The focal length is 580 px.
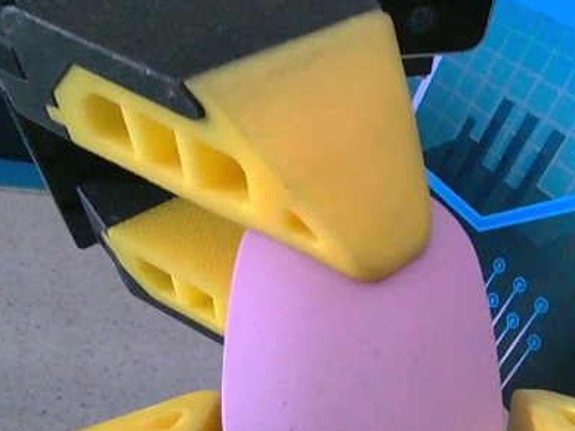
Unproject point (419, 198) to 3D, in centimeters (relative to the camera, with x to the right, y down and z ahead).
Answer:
(1.9, -0.3, 8.3)

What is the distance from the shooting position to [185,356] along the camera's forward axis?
55.1cm

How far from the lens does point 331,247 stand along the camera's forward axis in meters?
0.080

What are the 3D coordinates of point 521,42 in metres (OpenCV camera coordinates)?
(0.286, -0.213, 0.674)

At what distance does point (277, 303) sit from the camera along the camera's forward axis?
8.3cm

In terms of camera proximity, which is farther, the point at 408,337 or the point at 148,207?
the point at 148,207

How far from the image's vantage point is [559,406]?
3.05 inches

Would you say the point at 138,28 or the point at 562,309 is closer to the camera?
the point at 138,28

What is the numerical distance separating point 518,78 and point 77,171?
0.647m

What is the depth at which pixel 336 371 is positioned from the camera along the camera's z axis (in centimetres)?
7.8

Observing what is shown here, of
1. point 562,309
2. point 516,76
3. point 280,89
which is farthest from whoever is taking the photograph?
point 516,76

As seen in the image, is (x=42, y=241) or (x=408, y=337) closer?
(x=408, y=337)

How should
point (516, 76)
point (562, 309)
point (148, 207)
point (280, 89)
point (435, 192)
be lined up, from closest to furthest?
point (280, 89)
point (148, 207)
point (562, 309)
point (516, 76)
point (435, 192)

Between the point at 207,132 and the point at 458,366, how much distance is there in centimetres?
4.8

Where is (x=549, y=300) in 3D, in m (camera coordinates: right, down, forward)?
(0.292, 0.095, 0.616)

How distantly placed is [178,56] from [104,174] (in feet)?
0.236

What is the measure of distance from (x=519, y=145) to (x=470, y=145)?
3.05 inches

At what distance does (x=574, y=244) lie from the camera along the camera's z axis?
59.5 cm

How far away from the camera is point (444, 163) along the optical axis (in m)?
0.770

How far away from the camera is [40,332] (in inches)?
20.36

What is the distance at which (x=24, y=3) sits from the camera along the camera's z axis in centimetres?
9.2

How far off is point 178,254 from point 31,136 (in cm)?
4.0

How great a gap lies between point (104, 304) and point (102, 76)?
1.702 ft
